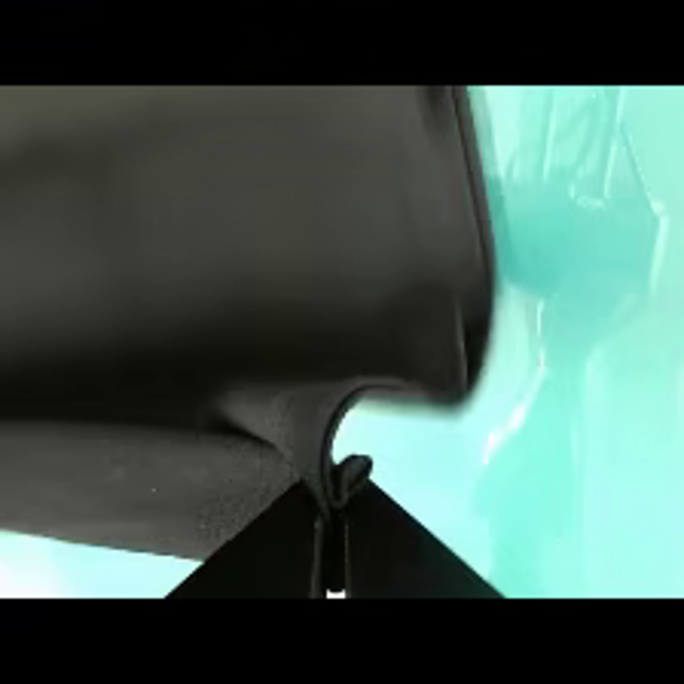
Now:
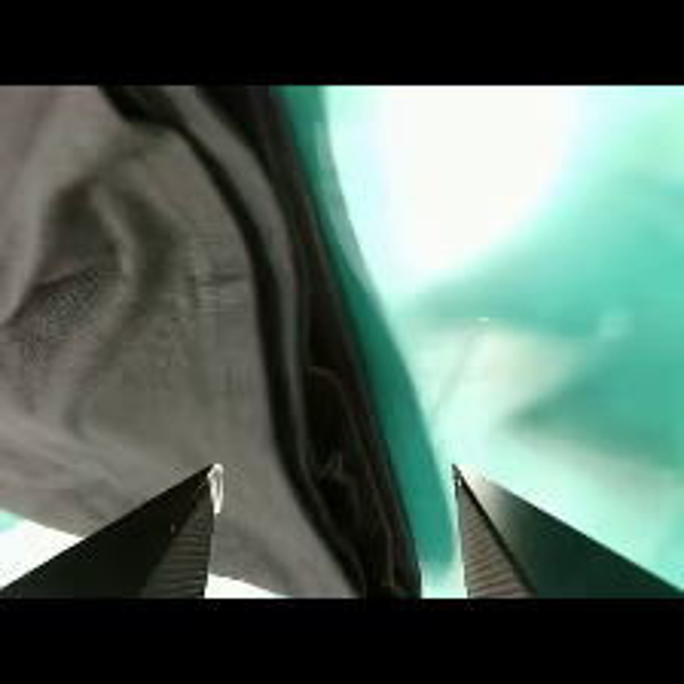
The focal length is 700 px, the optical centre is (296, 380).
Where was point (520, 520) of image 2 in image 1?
on the gripper
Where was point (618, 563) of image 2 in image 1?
on the gripper
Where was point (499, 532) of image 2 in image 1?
on the gripper
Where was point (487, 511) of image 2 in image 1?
on the gripper
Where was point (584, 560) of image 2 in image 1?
on the gripper
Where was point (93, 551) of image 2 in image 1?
on the gripper
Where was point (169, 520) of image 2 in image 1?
on the gripper
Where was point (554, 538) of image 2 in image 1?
on the gripper
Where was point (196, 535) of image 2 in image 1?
on the gripper
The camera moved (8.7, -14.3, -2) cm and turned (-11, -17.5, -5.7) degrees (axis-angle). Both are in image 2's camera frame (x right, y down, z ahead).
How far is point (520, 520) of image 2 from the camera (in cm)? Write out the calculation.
Match in image 1: it moves with the camera, so can't triangulate
Depth by eye ≈ 13.7 cm
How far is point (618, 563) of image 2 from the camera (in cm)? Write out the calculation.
Match in image 1: it moves with the camera, so can't triangulate
Depth by eye ≈ 11.8 cm
